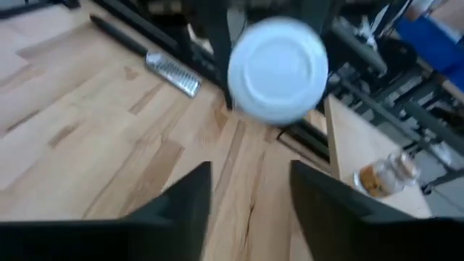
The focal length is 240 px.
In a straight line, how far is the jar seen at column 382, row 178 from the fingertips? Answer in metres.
0.230 metres in a straight line.

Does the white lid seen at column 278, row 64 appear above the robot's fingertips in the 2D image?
Yes.

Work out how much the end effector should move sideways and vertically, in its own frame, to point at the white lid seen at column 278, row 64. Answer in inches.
The in-plane displacement from the gripper axis to the white lid seen at column 278, row 64 amounts to 0.4 inches right and 1.8 inches up.

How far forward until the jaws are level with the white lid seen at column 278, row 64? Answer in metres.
Roughly 0.012 metres ahead of the tips.

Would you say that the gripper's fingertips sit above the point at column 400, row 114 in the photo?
No.

